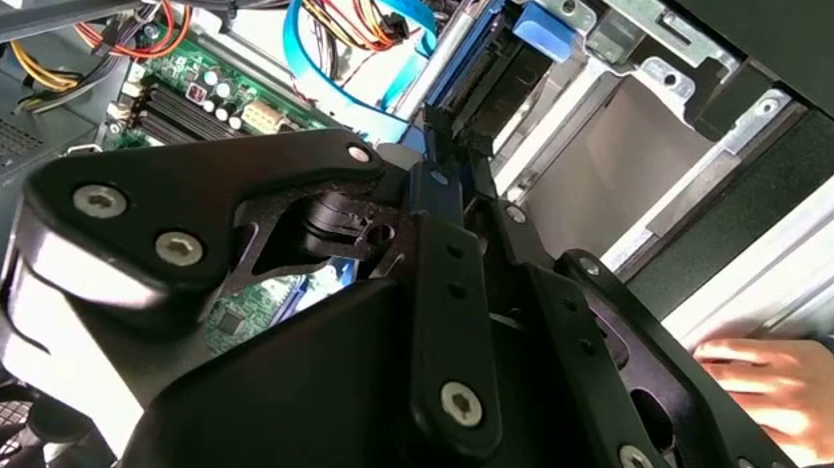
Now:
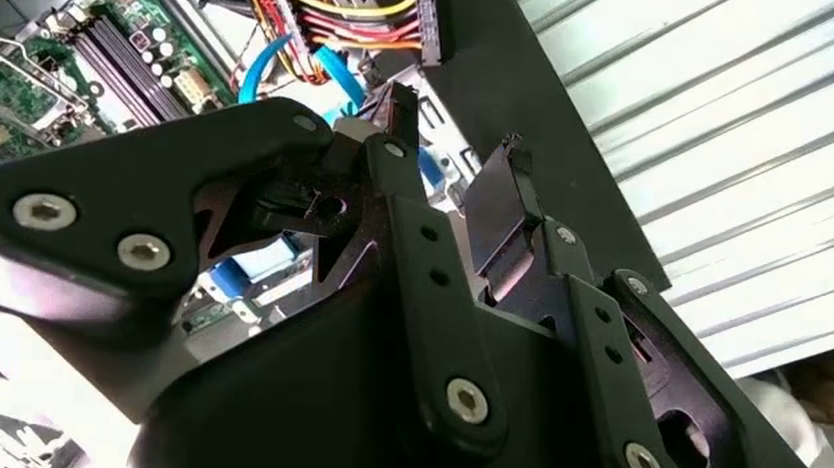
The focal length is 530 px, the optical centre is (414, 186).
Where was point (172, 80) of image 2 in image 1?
[240, 119]
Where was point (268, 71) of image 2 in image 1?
[328, 64]
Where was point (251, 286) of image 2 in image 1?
hidden
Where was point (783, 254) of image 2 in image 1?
out of view
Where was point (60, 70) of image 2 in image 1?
hidden
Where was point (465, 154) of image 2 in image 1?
out of view
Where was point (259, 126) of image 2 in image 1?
on the gripper
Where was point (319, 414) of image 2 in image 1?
on the gripper
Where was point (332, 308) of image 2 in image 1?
on the gripper
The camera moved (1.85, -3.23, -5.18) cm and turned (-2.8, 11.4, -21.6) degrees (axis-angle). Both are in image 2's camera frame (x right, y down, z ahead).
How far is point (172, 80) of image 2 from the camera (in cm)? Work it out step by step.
Same point in image 1: (240, 119)
Lens distortion: small
With the camera's turn undone = (240, 119) rotated by (2.8, -11.4, 21.6) degrees = (161, 0)
Disparity in y = 0 - 80 = -80 px
Pixels from centre = 0 - 186 = -186 px
Depth = (focal length * move down - pixels from centre * move ahead) / disparity = (530 * (-3.23) - (-186) * (-5.18)) / (-80) = (-1711.9 - 963.48) / (-80) = -2675.38 / (-80) = 33.4 cm
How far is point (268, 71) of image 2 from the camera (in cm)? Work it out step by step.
Same point in image 1: (328, 64)
Lens distortion: small
With the camera's turn undone = (328, 64) rotated by (2.8, -11.4, 21.6) degrees = (276, -14)
Disparity in y = -14 - 71 = -85 px
Pixels from centre = -14 - 186 = -200 px
Depth = (focal length * move down - pixels from centre * move ahead) / disparity = (530 * (-3.23) - (-200) * (-5.18)) / (-85) = (-1711.9 - 1036) / (-85) = -2747.9 / (-85) = 32.3 cm
